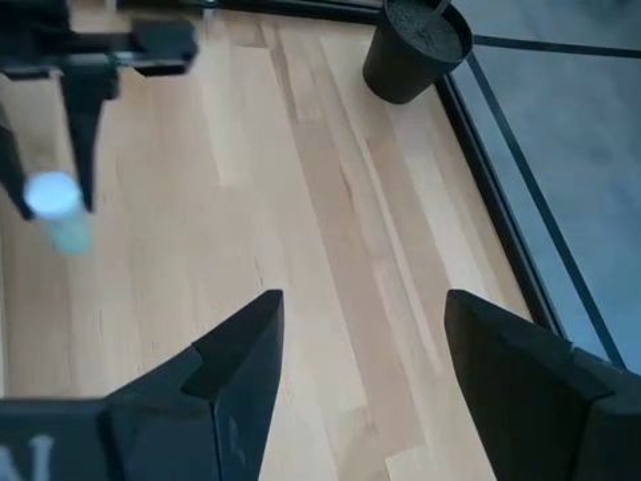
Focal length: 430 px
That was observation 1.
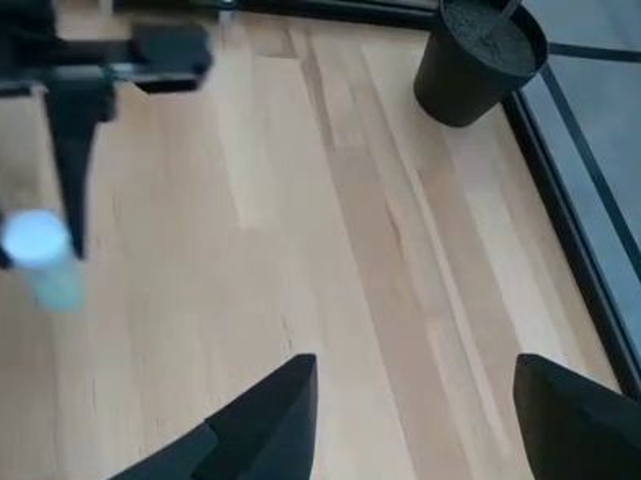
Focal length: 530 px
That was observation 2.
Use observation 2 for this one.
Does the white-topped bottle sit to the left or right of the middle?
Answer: Left
